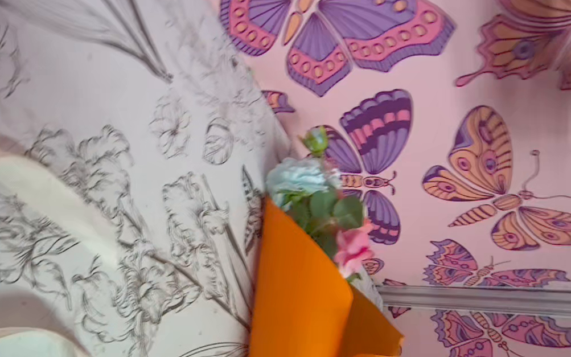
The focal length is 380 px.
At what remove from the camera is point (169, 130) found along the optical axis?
1.109 ft

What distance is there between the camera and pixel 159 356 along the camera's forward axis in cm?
28.9

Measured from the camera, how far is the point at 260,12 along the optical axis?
485 millimetres

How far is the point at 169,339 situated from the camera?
30.2 cm

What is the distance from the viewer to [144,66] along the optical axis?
1.042 feet

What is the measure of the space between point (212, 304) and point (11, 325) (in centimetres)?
20.3

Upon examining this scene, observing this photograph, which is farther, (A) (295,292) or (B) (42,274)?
(A) (295,292)

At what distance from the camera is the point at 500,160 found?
0.66 m

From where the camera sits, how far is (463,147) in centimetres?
64.9

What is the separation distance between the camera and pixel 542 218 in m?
0.76

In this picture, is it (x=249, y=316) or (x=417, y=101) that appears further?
(x=417, y=101)

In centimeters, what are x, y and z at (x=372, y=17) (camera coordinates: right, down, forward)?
(9.0, -17.1, 49.3)

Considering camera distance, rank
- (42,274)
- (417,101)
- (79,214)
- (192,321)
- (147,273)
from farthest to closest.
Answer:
(417,101)
(192,321)
(147,273)
(79,214)
(42,274)

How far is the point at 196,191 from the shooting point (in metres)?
0.36

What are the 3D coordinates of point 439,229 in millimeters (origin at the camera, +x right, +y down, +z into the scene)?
(258, 87, 813)

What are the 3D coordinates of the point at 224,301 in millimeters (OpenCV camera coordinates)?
(-62, 116, 385)

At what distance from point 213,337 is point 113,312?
131 mm

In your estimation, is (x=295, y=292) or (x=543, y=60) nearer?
(x=295, y=292)

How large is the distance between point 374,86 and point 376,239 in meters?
0.38

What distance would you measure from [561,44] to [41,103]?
534 mm

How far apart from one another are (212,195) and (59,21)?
0.21 meters

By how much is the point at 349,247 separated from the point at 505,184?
1.122 ft

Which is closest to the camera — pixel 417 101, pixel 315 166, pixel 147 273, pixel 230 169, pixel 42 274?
pixel 42 274
